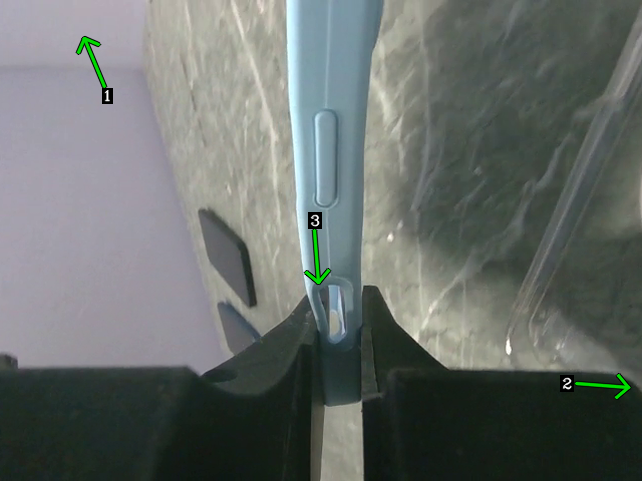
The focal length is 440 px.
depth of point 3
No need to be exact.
9 cm
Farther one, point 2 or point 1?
point 1
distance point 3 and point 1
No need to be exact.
69 cm
